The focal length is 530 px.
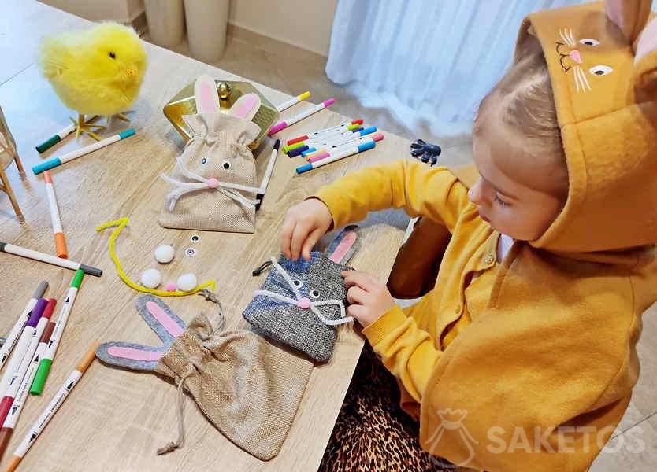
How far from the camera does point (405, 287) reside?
91cm

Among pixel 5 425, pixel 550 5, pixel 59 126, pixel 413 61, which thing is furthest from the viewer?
pixel 413 61

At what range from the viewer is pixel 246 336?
0.60 meters

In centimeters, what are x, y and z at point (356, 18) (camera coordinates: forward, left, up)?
(170, -9, 70)

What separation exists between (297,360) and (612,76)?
417 mm

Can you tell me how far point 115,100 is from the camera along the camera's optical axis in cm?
76

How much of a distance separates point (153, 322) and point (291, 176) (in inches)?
11.9

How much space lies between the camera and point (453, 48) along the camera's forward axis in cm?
166

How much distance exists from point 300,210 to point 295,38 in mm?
1486

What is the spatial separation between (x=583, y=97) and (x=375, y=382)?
0.47m

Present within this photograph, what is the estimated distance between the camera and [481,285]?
2.14 feet

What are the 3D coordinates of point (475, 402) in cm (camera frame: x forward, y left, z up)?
(58, -16, -18)

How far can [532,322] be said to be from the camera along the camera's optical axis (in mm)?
556

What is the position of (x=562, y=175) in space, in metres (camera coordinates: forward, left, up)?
(0.47, -0.21, 0.05)

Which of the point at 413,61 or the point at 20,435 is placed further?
the point at 413,61

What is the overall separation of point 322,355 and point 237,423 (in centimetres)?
12

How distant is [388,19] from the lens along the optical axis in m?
1.69

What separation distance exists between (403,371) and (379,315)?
0.07m

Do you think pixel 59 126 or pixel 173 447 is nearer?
pixel 173 447

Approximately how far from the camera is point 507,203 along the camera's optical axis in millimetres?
528

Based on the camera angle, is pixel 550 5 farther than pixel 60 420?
Yes

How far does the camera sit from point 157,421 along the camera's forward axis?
54 cm

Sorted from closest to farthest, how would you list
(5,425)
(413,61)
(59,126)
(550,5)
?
1. (5,425)
2. (59,126)
3. (550,5)
4. (413,61)
